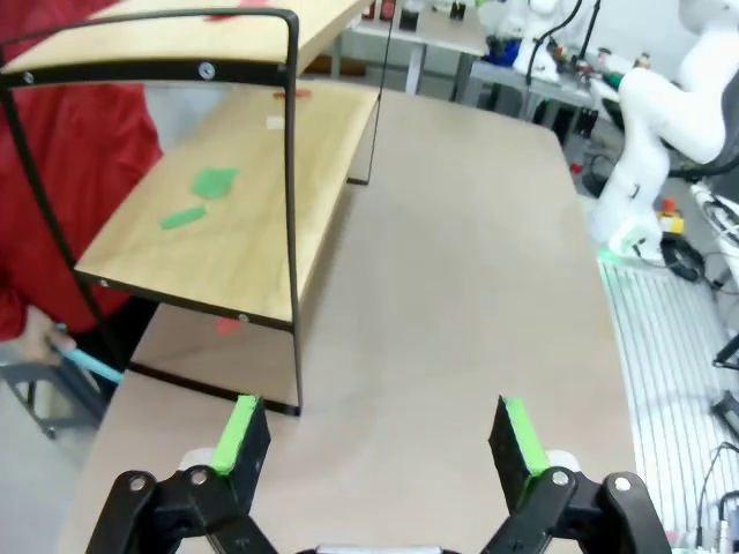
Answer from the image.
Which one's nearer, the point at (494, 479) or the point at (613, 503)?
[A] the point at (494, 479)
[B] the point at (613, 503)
B
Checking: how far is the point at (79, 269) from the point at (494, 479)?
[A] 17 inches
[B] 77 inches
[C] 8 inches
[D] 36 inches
A
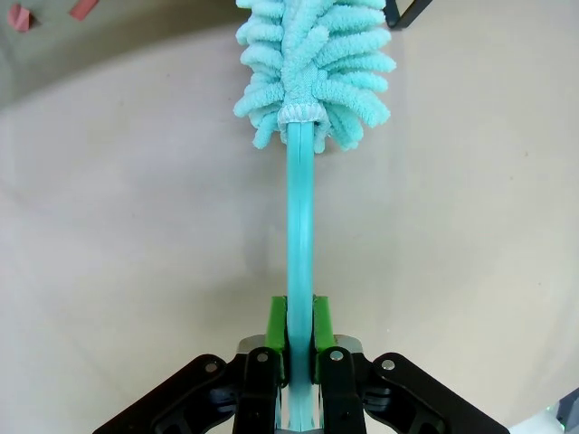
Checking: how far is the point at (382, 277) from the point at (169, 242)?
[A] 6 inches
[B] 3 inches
A
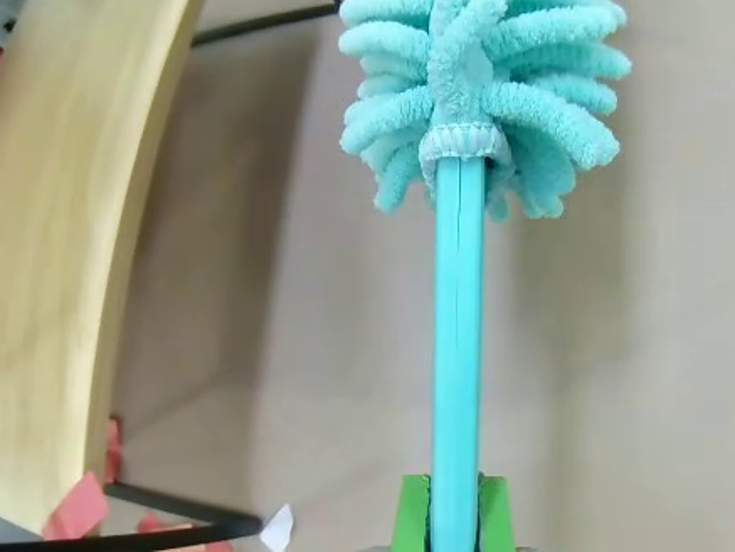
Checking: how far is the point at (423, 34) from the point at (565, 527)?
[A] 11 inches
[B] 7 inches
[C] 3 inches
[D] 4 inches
A
